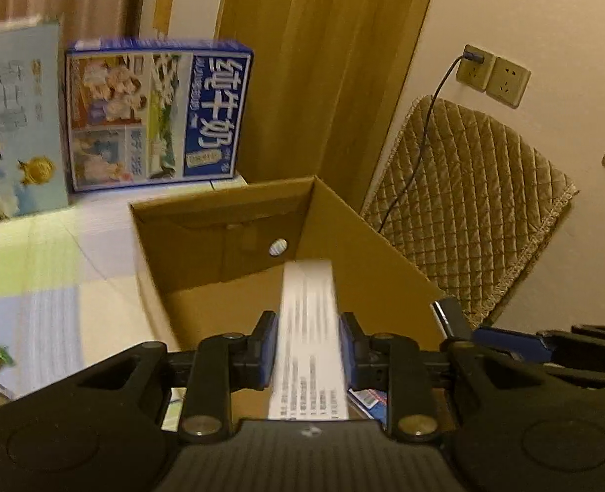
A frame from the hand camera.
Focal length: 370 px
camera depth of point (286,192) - 406 millimeters
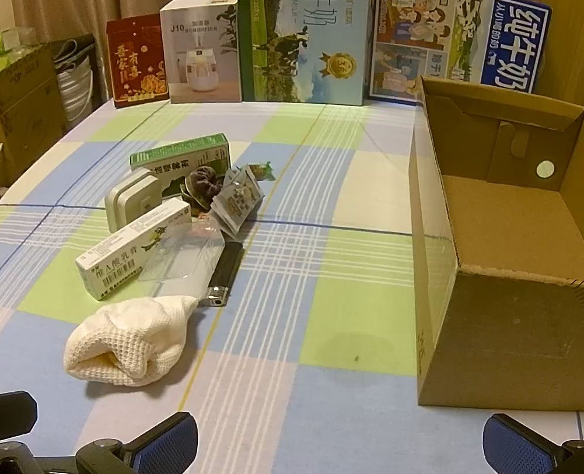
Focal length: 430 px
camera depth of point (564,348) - 222 millimeters
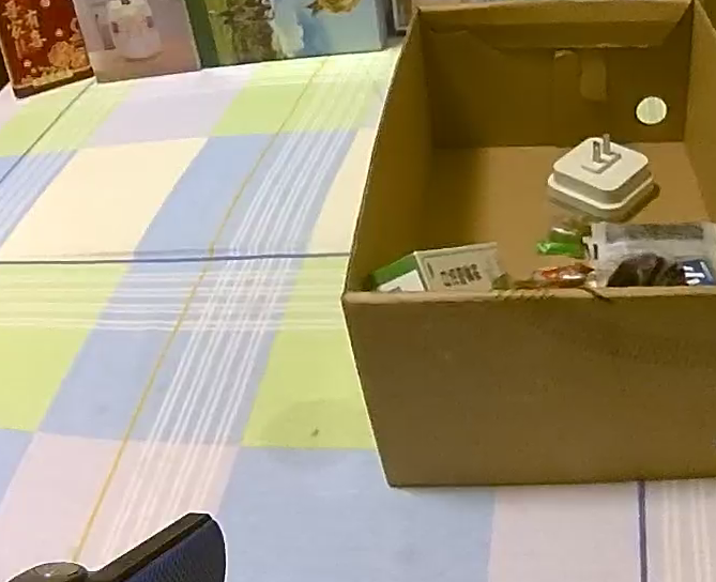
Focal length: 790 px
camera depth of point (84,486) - 455 millimeters
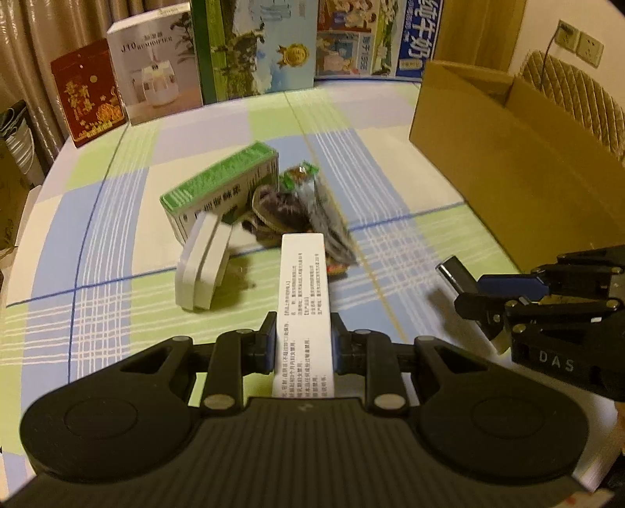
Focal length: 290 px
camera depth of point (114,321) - 216 millimeters
